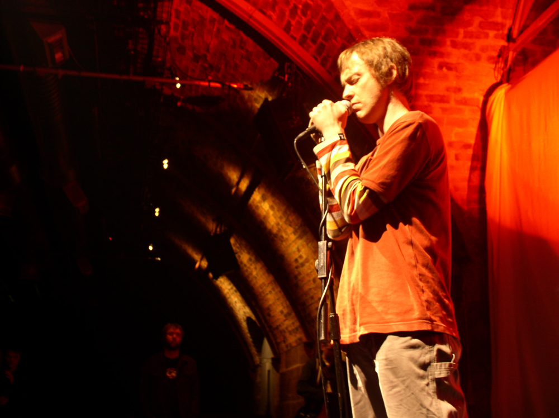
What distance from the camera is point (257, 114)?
5.85m

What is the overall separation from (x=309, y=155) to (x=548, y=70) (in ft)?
6.93

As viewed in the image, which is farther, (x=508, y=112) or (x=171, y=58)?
(x=171, y=58)

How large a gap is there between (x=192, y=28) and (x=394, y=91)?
489 centimetres

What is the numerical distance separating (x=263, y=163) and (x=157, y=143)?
2.58 m

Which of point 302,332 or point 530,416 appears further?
point 302,332

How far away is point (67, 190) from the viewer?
7.00 metres

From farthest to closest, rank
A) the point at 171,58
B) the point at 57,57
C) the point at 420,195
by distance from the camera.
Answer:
the point at 171,58 > the point at 57,57 > the point at 420,195

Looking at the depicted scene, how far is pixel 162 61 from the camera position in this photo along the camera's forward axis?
6.62 meters

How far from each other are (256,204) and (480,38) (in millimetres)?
4635

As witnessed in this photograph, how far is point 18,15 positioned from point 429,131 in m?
4.41

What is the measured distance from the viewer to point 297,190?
683 centimetres

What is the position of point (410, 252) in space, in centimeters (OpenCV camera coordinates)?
(40, 13, 152)

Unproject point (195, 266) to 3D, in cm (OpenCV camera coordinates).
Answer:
(-237, 164, 1419)

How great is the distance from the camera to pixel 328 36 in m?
4.45

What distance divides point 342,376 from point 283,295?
7.36m

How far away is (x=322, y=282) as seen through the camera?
5.69 feet

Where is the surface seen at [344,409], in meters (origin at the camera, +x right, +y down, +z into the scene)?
(0.20, 0.61, 1.53)

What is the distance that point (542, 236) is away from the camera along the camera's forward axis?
3.45 m

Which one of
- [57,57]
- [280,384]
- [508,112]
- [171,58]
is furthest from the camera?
[280,384]

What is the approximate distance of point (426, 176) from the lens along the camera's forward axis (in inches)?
66.0

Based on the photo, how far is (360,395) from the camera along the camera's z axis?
5.17 ft

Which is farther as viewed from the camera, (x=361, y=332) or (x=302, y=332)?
(x=302, y=332)
